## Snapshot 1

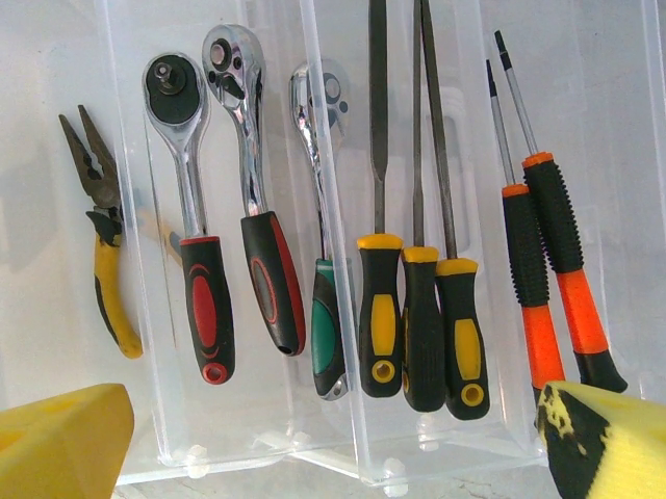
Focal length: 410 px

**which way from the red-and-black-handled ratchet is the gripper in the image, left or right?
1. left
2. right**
2. right

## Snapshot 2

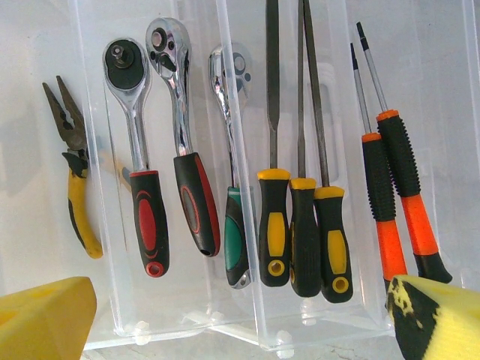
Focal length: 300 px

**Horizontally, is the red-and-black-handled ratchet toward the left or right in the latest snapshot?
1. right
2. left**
2. left

